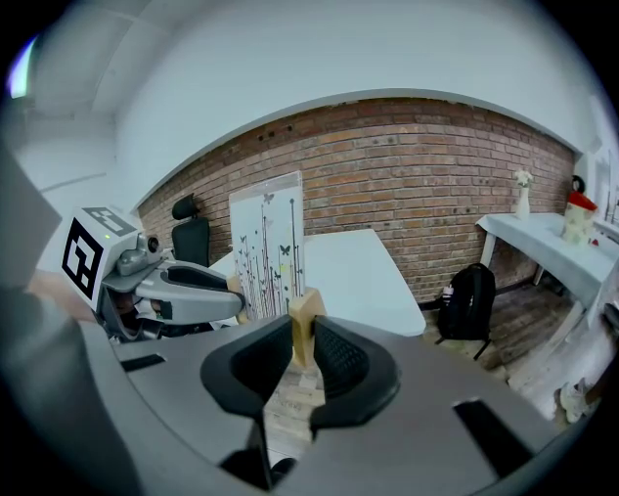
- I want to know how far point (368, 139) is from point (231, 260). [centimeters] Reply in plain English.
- It's about 95.4 cm.
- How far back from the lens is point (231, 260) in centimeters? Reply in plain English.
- The camera is 69.4 cm from point (231, 260).
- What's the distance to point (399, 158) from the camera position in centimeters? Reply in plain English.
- Maybe 64.8 cm.
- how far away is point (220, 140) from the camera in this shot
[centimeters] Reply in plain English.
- About 71.0 cm.
